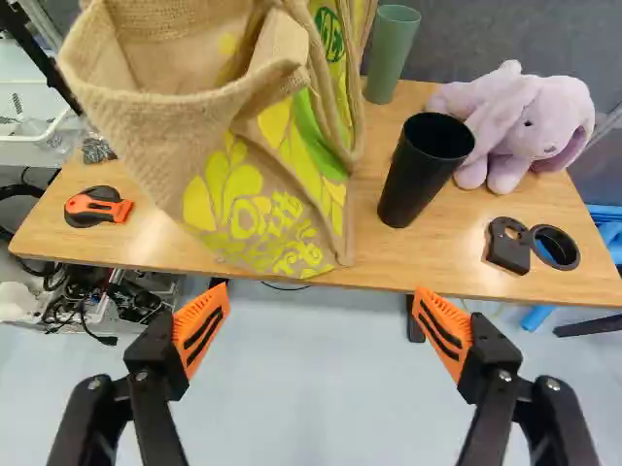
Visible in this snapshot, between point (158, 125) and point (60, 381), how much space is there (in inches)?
51.74

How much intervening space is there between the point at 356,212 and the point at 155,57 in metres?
0.341

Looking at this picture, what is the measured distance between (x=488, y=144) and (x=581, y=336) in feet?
4.142

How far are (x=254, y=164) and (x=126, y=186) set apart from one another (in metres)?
0.393

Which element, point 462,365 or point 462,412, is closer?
point 462,365

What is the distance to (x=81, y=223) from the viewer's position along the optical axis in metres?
0.385

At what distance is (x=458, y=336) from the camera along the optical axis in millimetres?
96

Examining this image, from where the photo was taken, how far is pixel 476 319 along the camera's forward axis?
100 mm

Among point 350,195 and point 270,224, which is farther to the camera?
point 350,195

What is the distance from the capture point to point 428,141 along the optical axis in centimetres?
33.4

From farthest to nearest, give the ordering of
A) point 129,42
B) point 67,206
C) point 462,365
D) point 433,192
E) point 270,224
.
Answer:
1. point 67,206
2. point 433,192
3. point 270,224
4. point 129,42
5. point 462,365

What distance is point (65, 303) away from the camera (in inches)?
25.02

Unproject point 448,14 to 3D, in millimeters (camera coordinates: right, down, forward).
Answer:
(345, -614, 596)

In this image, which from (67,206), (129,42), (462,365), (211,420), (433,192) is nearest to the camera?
(462,365)

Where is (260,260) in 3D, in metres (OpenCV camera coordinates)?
(-0.064, 0.019, 0.253)

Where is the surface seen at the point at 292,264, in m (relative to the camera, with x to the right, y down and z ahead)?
(-0.037, 0.029, 0.309)

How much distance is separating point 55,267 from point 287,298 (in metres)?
0.736

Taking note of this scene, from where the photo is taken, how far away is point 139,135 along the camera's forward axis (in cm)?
9.1

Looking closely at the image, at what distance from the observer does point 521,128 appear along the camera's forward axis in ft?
1.191

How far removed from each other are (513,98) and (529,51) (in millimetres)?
541

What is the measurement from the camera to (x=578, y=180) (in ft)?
3.229

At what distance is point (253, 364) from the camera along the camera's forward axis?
90.2 cm

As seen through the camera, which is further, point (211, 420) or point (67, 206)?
point (211, 420)
